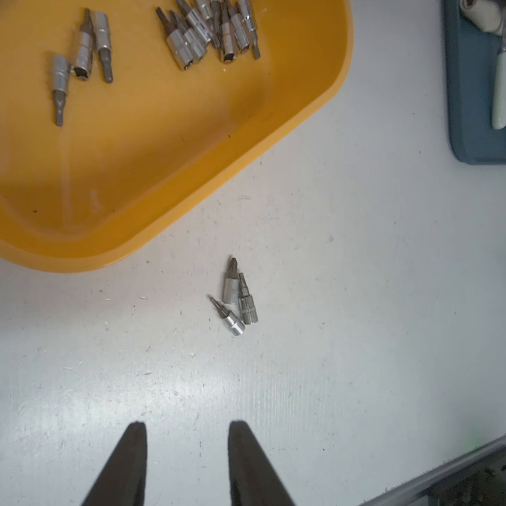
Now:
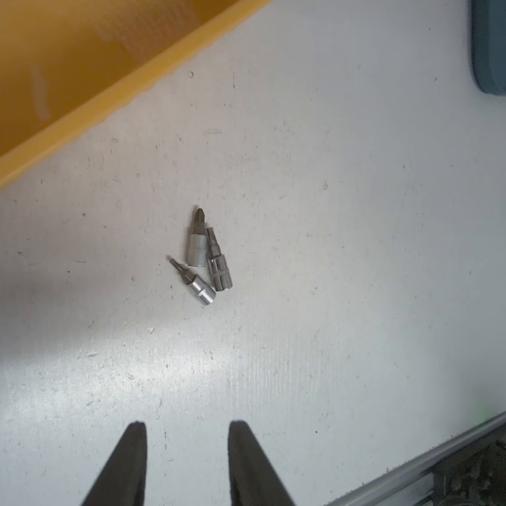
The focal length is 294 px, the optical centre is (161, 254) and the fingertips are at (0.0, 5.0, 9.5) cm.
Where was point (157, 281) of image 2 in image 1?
[199, 315]
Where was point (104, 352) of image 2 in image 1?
[156, 371]
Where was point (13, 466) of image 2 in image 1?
[83, 464]
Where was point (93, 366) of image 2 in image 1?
[147, 383]
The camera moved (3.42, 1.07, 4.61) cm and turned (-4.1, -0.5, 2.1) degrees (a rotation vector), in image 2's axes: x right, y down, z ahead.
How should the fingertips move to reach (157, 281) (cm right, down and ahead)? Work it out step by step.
Match in image 1: (199, 315)
Lens distortion: small
Without the rotation = (199, 315) rotated by (4.1, 0.5, -2.1) degrees = (203, 292)
Parallax in x = 203 − 157 = 46 px
Pixels from centre = 203 − 161 = 42 px
Depth = (focal length × move right − pixels from centre × move ahead) / parallax = (294 × 3.42 − 42 × 4.61) / 46 = (1005.48 − 193.62) / 46 = 811.86 / 46 = 17.6 cm
Right of the camera = (x − centre x) × depth / focal length = (157 − 161) × 17.6 / 294 = -0.2 cm
Down from the camera = (y − centre y) × depth / focal length = (281 − 254) × 17.6 / 294 = 1.6 cm
From the fingertips = (right, down, depth) − fingertips = (-0.2, 1.6, 17.6) − (0.0, 5.0, 9.5) = (-0.2, -3.4, 8.1) cm
Between the fingers? no
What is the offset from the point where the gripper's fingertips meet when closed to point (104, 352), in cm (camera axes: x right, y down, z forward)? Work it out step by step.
Match in image 1: (156, 371)
Lens distortion: small
Without the rotation = (156, 371) rotated by (4.1, 0.5, -2.1) degrees = (162, 347)
Parallax in x = 162 − 104 = 58 px
Pixels from centre = 162 − 161 = 1 px
Depth = (focal length × move right − pixels from centre × move ahead) / parallax = (294 × 3.42 − 1 × 4.61) / 58 = (1005.48 − 4.61) / 58 = 1000.87 / 58 = 17.3 cm
Right of the camera ≈ -3.4 cm
Down from the camera ≈ 5.4 cm
From the fingertips = (right, down, depth) − fingertips = (-3.4, 5.4, 17.3) − (0.0, 5.0, 9.5) = (-3.4, 0.4, 7.8) cm
Between the fingers? no
